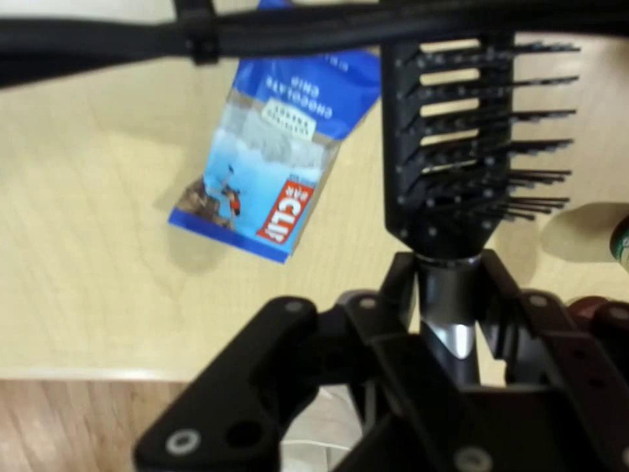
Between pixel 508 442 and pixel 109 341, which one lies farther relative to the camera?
pixel 109 341

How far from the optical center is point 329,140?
0.265m

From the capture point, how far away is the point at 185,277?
1.111 ft

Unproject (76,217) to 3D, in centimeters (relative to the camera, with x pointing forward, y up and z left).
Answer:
(31.3, 1.2, 14.7)

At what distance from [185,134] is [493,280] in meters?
0.199

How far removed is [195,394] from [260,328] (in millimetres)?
24

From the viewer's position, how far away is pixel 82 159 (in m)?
0.290

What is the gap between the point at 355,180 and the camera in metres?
0.291

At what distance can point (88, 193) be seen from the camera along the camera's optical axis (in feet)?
0.994

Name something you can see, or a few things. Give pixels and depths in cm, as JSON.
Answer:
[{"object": "dark hair brush", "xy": [442, 229], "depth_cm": 14.2}, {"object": "blue bar packet", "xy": [282, 157], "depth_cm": 27.1}]

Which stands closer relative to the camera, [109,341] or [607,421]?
[607,421]

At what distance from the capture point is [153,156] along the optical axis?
28.7 centimetres

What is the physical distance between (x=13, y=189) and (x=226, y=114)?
0.143 m

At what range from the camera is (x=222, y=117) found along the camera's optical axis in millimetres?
264

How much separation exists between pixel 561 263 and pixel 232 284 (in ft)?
0.764

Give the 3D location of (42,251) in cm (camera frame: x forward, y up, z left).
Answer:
(32.9, -1.0, 17.5)

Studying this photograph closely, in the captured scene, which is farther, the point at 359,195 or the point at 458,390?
the point at 359,195

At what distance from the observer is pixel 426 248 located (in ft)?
0.475
